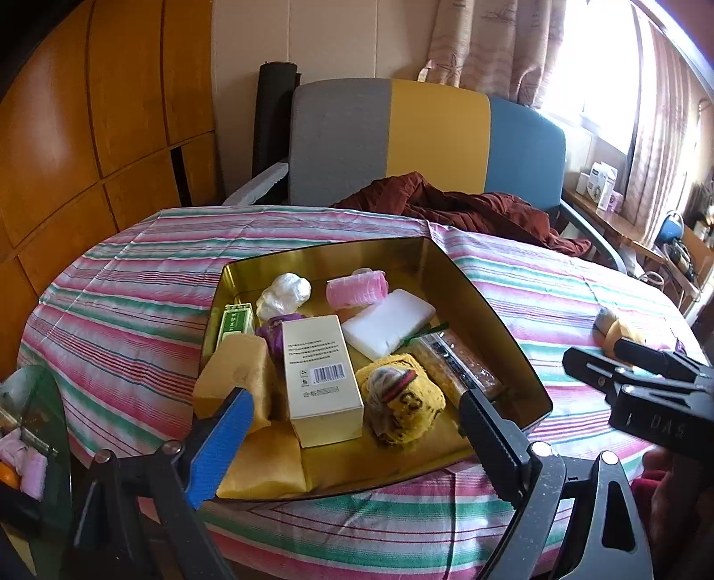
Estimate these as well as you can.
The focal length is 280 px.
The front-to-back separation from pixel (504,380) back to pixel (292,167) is 71.2 centimetres.
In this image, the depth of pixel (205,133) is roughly 98.0 centimetres.
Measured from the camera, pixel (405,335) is 27.7 centimetres away.
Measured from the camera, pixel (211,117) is 98.0 centimetres away.
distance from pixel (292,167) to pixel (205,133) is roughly 57.4 centimetres
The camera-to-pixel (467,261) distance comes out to 42.1 centimetres.
